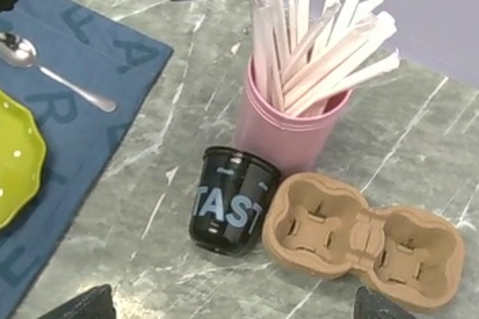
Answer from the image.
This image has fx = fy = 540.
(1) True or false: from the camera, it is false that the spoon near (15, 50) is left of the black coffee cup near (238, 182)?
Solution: false
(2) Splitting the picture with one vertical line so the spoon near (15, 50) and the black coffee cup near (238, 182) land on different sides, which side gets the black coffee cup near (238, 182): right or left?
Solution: right
